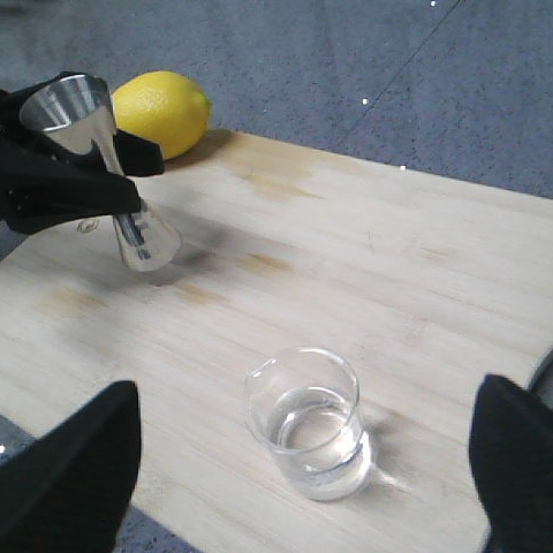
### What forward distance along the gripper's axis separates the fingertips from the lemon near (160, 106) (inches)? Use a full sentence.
Ignoring sideways offset, the lemon near (160, 106) is ahead of the fingertips along the tool axis by 13.2 in.

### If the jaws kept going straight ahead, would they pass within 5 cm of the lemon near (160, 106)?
no

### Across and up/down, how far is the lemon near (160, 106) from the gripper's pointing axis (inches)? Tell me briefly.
You'd move 4.3 in to the left and 1.3 in up.

